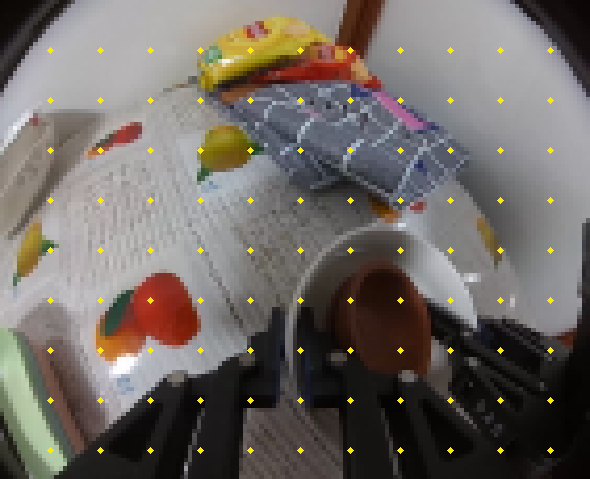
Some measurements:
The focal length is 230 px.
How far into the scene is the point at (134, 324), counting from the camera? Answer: 12.1 centimeters
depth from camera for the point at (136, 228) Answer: 15.1 centimeters
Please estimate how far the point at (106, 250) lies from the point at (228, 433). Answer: 17.0 centimeters
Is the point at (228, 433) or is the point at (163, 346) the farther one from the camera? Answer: The point at (163, 346)
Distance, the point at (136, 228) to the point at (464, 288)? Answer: 24.1 centimeters
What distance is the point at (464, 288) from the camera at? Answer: 11.2 centimeters
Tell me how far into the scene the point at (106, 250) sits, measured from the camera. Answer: 13.8 centimeters
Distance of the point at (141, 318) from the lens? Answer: 12.4 centimeters
